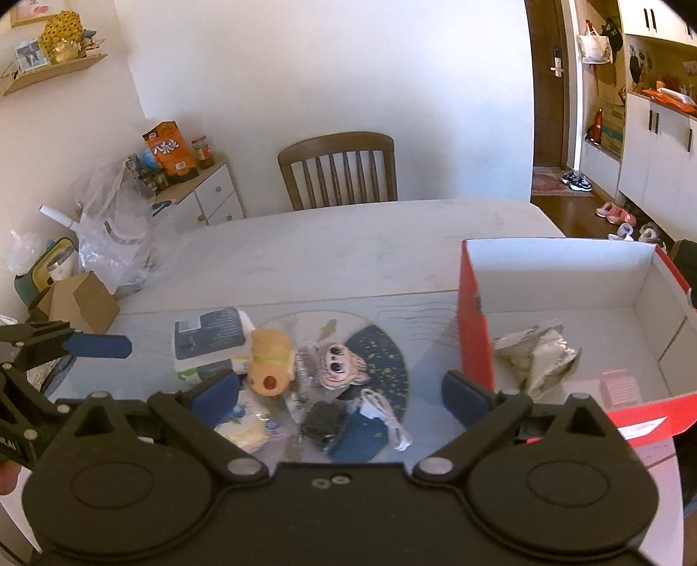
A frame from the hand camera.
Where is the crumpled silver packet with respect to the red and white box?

The crumpled silver packet is inside the red and white box.

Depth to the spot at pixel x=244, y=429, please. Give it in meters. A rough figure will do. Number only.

0.27

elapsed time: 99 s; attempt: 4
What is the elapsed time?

99 s

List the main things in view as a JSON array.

["table", "wooden chair", "red and white box", "crumpled silver packet", "white cable", "plastic bags", "cardboard box", "drawer cabinet", "wall shelf", "door", "shoes", "black grippers"]

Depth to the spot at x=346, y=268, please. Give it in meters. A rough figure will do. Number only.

0.51

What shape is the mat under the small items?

Round

